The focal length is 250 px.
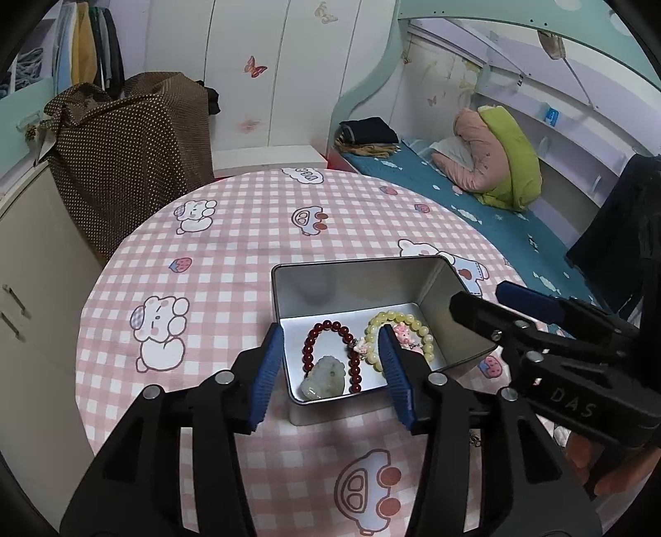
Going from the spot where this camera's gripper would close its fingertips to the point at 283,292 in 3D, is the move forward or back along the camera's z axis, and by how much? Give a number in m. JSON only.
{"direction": "forward", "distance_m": 0.056}

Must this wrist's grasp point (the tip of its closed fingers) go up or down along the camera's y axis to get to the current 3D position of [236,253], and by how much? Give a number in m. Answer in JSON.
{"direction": "up", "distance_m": 0.048}

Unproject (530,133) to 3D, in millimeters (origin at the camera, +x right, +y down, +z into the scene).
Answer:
(1311, -868, 1104)

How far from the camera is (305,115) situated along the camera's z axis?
1306 millimetres

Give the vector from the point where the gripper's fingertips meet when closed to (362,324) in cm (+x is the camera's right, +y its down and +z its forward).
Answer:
(2.8, 1.8, 9.1)

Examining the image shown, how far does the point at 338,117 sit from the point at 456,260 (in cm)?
136.9

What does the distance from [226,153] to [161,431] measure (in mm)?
1474

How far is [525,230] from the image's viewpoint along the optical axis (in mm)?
1097

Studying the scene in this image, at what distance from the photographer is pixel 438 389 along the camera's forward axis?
67mm

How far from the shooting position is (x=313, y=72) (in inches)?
44.03

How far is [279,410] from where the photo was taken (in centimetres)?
15.8

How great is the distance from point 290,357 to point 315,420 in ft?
0.19

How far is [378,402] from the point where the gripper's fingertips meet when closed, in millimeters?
62

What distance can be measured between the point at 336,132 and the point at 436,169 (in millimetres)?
651

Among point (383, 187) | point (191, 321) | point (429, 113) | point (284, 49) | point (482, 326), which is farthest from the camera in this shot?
point (429, 113)

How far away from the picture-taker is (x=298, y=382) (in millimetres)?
174

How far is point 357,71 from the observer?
117.9cm

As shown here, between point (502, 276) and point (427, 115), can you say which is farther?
point (427, 115)

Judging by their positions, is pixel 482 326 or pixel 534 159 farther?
pixel 534 159

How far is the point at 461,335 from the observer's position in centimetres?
18.2

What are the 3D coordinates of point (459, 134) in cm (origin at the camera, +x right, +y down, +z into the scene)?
(79.9, -81.9, 128.5)

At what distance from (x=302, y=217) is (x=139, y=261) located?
21.4 cm

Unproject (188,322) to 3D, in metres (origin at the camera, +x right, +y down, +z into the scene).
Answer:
(-0.125, 0.050, 0.193)

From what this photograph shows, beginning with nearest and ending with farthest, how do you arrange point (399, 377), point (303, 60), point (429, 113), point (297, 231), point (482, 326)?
point (399, 377) → point (482, 326) → point (297, 231) → point (303, 60) → point (429, 113)

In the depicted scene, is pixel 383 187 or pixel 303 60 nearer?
pixel 383 187

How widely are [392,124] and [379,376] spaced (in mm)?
1731

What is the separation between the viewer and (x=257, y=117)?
47.80 inches
